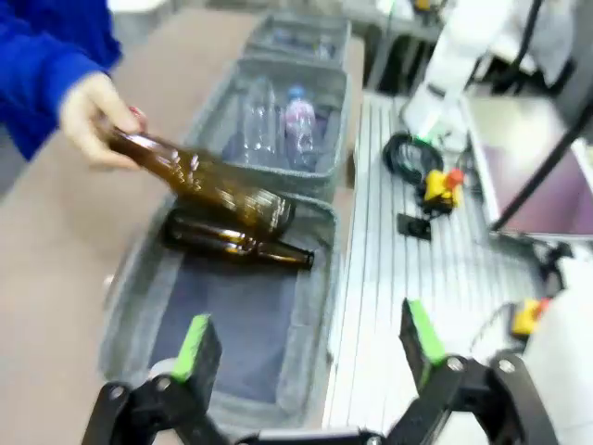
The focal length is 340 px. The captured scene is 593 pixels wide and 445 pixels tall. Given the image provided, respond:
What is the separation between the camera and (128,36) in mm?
1047

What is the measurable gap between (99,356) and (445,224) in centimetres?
72.6

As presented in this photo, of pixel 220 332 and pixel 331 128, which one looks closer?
pixel 220 332

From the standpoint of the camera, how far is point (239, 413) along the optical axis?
32.5 centimetres

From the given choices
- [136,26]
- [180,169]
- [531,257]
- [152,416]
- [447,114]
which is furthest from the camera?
[136,26]

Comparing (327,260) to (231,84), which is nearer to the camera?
(327,260)

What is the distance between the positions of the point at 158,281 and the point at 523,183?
867 millimetres

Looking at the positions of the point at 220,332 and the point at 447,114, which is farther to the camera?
the point at 447,114

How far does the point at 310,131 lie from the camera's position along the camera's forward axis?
57.3 cm

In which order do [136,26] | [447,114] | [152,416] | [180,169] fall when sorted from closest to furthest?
1. [152,416]
2. [180,169]
3. [447,114]
4. [136,26]

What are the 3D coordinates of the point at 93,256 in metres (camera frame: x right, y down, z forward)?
(-0.289, 0.041, 0.416)

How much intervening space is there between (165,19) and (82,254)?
1.13m

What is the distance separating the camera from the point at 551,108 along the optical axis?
912 millimetres

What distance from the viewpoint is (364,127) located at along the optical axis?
890mm

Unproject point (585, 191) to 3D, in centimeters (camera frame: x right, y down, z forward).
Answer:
(81.9, -10.3, 69.6)

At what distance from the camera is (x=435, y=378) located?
87 mm

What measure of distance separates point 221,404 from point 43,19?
742 mm

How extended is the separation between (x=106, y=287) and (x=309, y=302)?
0.28m

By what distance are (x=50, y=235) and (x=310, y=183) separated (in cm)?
40.2

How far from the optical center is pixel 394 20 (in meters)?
1.56

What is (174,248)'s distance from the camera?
43.7 cm

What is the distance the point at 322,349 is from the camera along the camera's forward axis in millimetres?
339

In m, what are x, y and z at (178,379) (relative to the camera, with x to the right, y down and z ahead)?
(-0.039, 0.050, 0.098)
